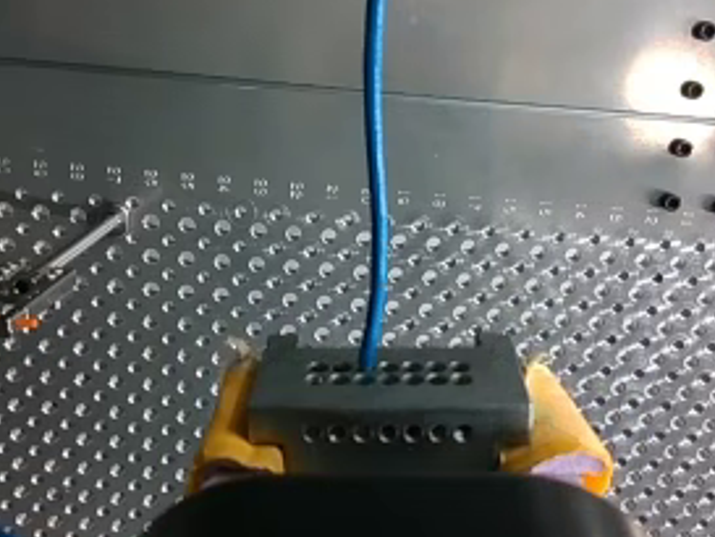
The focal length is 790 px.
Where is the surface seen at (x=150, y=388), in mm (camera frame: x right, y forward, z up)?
(-125, 478, -73)

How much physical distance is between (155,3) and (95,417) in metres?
0.243

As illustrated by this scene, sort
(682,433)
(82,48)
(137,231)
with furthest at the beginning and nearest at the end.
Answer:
(682,433) → (137,231) → (82,48)

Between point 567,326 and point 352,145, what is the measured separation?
0.164 metres

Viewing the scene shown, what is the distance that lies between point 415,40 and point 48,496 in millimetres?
356

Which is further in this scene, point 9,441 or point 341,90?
point 9,441

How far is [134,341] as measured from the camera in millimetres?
468

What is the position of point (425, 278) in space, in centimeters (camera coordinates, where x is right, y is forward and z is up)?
(4.0, 45.6, -0.6)

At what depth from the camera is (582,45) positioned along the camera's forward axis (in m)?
0.414

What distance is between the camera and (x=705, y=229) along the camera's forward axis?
1.449 feet

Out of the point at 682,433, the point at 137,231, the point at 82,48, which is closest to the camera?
the point at 82,48

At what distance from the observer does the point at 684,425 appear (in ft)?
1.568

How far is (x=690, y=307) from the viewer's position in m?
0.455

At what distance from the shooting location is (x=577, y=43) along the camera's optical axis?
41.4 centimetres

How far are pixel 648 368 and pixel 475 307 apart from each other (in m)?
0.112

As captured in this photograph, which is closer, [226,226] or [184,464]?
[226,226]

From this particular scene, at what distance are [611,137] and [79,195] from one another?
0.963 ft

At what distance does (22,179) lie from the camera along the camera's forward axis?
440 mm

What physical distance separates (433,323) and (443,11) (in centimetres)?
17.3

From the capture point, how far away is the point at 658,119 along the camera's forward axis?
425mm

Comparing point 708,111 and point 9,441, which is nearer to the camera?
point 708,111

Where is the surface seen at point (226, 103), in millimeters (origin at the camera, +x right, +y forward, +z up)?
(-70, 426, 88)

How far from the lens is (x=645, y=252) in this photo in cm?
44.7
